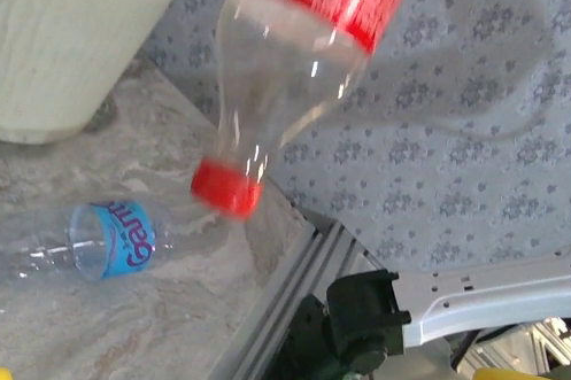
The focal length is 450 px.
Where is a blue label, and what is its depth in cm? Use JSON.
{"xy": [128, 226], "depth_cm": 39.8}
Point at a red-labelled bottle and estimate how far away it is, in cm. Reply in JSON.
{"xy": [306, 12], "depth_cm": 15.7}
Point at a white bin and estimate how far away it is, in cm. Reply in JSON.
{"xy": [10, 40], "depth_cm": 36.4}
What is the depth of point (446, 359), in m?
0.740
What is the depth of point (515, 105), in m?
0.606
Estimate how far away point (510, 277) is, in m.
0.412
